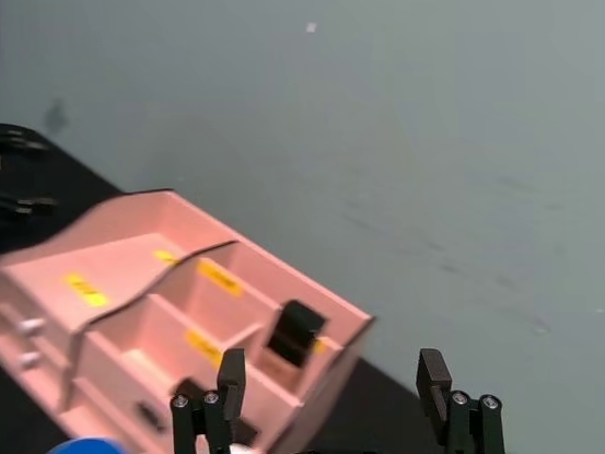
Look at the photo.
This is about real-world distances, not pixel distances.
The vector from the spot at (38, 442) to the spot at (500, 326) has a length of 0.464 metres.
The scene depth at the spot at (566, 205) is 0.442 metres.
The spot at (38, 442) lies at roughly 0.330 metres from the camera.
